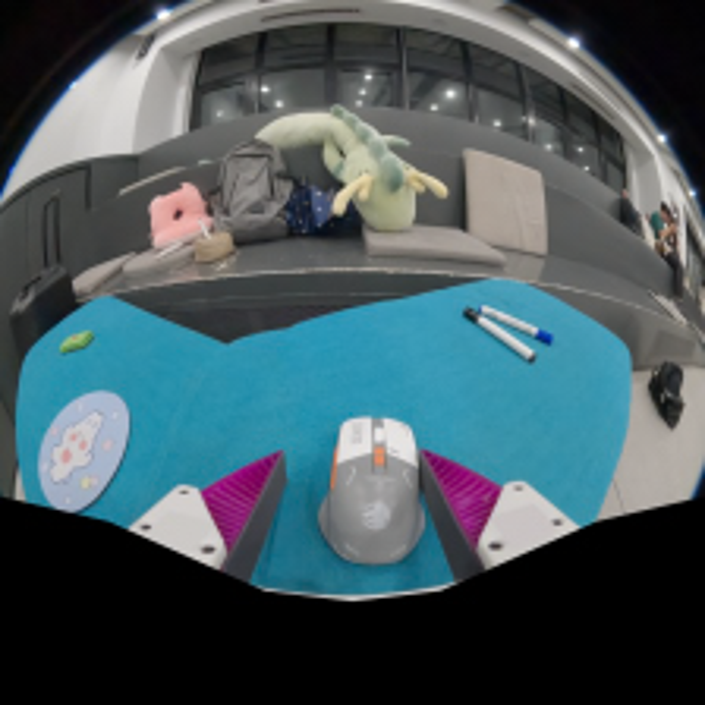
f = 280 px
Can you tell how far the grey flat case at 473,262 is from the camera (centimetres)? 76.0 cm
Can you tell how far pixel 398,187 is from the camera (centimetres)? 74.0 cm
Can you tell how far the plush toy at 354,165 is from the camera (centimetres)? 76.9 cm
Can you tell how far pixel 423,385 is from the camera (centimetres)? 29.2 cm
Can you tell how far the teal desk mat at 221,385 is from the camera (centimetres)? 28.6 cm
